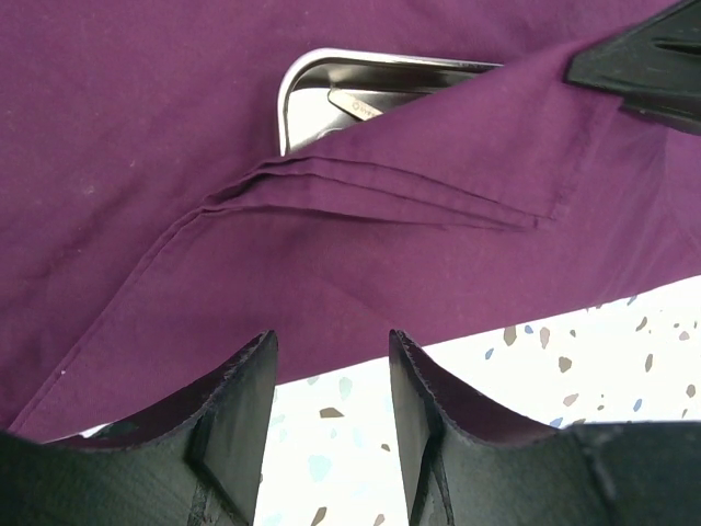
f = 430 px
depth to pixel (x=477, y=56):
28 centimetres
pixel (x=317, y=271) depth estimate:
25 centimetres
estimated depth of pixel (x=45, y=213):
20 centimetres
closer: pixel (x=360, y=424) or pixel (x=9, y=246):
Pixel (x=9, y=246)
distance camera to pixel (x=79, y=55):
20 centimetres
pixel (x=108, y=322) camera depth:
21 centimetres
